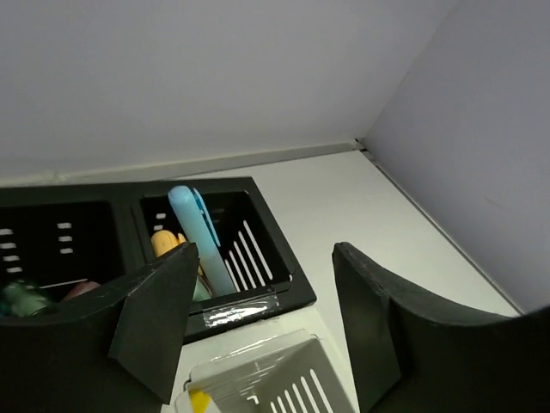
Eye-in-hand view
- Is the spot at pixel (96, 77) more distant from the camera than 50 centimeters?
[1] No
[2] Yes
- 1
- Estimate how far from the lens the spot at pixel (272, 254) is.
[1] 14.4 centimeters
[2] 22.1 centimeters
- 2
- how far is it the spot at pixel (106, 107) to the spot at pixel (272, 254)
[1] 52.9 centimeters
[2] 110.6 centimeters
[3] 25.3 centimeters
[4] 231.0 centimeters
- 3
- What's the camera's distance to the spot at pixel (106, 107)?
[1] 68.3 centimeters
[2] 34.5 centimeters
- 2
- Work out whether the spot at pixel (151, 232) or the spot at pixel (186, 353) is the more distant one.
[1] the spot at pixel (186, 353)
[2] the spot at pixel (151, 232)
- 2
